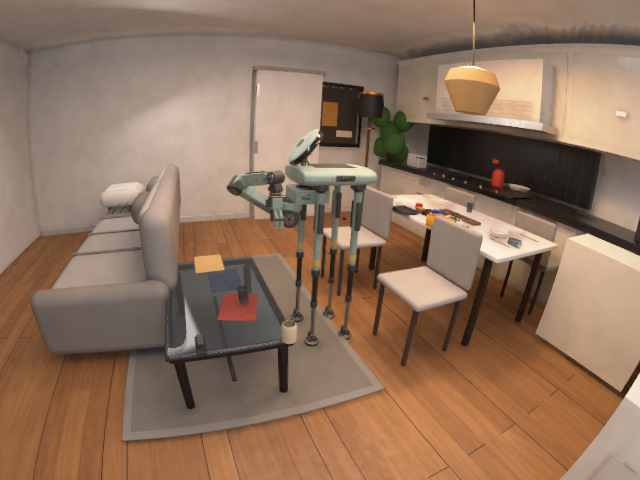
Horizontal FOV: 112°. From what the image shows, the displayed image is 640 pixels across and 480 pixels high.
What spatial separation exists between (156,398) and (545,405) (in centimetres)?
227.2

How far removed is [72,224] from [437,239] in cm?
469.0

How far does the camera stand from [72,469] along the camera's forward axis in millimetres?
934

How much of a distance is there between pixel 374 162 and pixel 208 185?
8.952 ft

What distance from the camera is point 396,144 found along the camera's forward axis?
4.620 m

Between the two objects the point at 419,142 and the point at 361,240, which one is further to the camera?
the point at 419,142

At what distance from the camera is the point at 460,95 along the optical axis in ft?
6.655

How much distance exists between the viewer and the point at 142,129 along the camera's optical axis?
3803 millimetres

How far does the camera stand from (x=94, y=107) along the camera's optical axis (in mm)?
3411

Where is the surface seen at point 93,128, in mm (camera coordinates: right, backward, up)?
(-3069, -3503, 1511)

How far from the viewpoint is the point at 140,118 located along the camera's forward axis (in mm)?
3740

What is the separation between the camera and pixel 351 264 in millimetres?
1998

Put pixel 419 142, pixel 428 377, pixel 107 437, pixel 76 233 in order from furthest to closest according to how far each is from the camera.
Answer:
pixel 419 142, pixel 76 233, pixel 428 377, pixel 107 437

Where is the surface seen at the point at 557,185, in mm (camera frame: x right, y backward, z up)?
(2716, -3011, 623)

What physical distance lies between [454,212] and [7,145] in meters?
5.070

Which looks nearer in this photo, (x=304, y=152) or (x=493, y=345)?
(x=304, y=152)

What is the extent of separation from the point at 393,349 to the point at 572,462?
1384 mm

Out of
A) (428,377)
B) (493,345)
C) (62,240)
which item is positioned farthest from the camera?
(62,240)

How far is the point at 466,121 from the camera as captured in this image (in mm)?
3226

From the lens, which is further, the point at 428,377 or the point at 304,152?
the point at 428,377

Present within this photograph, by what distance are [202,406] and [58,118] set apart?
13.965ft

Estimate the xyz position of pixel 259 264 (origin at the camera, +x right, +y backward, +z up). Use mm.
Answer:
(-603, -3212, -244)

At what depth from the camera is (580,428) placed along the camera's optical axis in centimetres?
124.8
